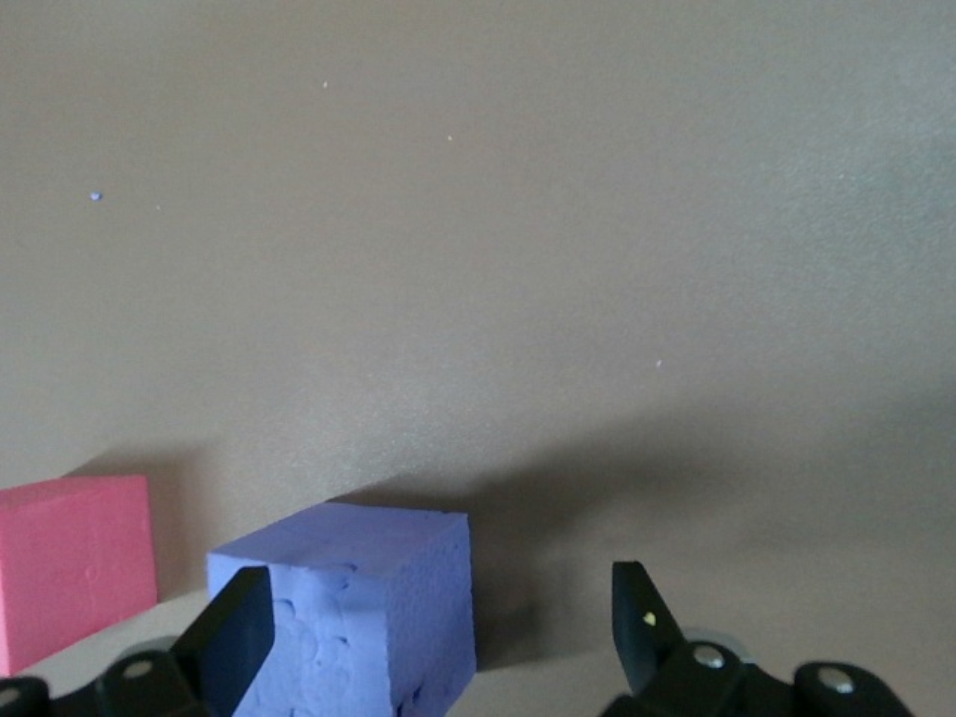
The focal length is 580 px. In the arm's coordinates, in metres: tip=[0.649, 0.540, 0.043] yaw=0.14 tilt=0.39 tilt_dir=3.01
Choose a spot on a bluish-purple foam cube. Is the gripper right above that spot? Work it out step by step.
Bluish-purple foam cube: pixel (369, 581)
Spot straight below the gripper: (493, 528)
Offset right in the picture ≈ -0.013 m
Offset up in the picture ≈ 0.003 m
Picture right, in the arm's axes = (cos(yaw), sin(yaw)) = (cos(0.14), sin(0.14)) = (0.990, 0.140)
Picture up, in the arm's axes = (-sin(yaw), cos(yaw)) = (-0.140, 0.990)
Move = offset right * picture right + offset up * picture up = -0.013 * (0.990, 0.140) + 0.003 * (-0.140, 0.990) = (-0.013, 0.001) m
New position = tip + move = (0.649, 0.540) + (-0.013, 0.001) = (0.636, 0.541) m
Distance to move = sqrt((-0.013)^2 + 0.001^2) = 0.013 m
Lined up (within 0.02 m)? 0.013 < 0.02, so yes
